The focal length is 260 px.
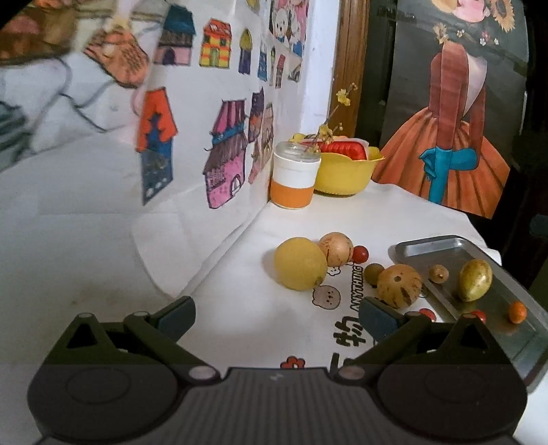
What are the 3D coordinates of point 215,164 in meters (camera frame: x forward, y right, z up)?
(0.240, -0.057, 0.056)

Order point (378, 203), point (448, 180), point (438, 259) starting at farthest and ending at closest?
point (448, 180) → point (378, 203) → point (438, 259)

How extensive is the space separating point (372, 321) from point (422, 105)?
882mm

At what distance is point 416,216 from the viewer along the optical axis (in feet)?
1.645

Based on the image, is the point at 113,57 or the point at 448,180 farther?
the point at 448,180

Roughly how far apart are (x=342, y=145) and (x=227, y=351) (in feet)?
1.451

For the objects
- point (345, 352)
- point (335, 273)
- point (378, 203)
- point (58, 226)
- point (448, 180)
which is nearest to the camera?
point (58, 226)

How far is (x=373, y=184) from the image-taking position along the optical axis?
2.091 ft

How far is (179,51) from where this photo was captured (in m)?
0.144

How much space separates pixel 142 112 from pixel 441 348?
19.3cm

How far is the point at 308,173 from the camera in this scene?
16.72 inches

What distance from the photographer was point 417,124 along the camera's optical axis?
29.33 inches

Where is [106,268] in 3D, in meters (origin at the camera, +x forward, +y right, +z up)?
(0.137, -0.108, -0.028)

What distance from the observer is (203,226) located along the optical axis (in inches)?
9.36

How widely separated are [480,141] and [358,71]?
0.579m

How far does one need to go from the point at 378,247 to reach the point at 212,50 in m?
0.349

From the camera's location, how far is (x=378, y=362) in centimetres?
6.0

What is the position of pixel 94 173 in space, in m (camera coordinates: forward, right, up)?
(0.116, -0.101, 0.029)

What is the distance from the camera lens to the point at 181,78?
158 mm

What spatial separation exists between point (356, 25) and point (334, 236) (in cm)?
56.9

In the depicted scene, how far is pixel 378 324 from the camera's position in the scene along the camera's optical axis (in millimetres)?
110

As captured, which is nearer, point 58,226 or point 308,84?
point 58,226

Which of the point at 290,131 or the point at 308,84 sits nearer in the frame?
the point at 290,131
